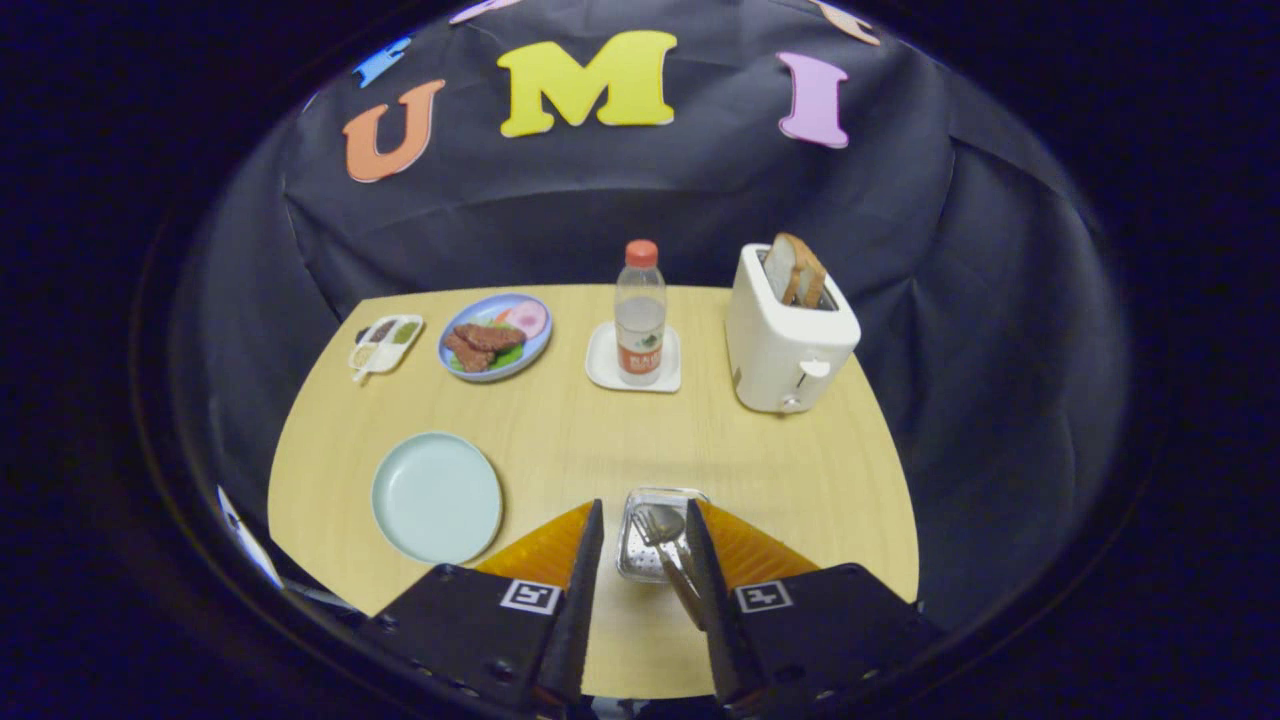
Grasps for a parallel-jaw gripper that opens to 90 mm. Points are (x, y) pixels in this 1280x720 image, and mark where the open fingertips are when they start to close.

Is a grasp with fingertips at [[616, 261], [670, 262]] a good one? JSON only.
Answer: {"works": true}

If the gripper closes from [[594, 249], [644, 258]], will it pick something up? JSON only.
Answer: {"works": false, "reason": "finger_hits_object"}

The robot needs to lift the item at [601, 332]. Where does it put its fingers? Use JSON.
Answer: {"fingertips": [[609, 279], [660, 255]]}

